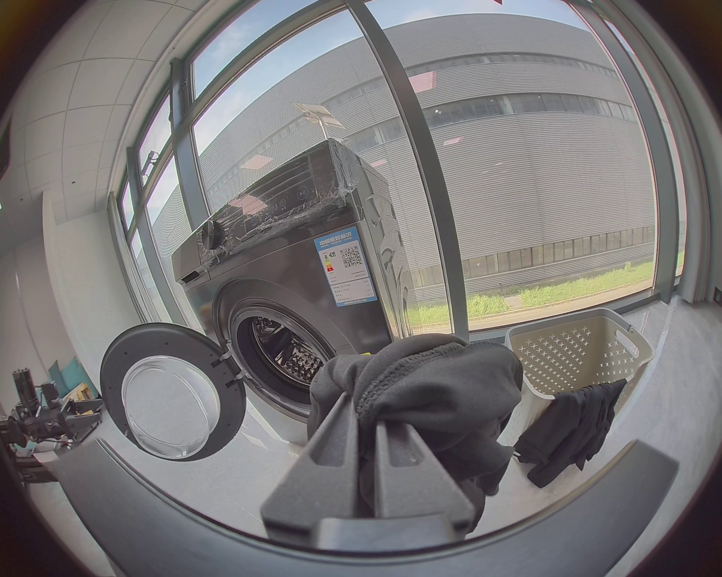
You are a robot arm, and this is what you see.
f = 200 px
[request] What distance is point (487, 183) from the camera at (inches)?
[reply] 26 in
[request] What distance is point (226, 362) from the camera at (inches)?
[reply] 19 in
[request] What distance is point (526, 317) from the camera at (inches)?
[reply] 32 in
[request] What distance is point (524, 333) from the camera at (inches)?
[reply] 18 in
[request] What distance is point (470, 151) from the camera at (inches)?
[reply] 24 in
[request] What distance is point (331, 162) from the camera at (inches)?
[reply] 9 in
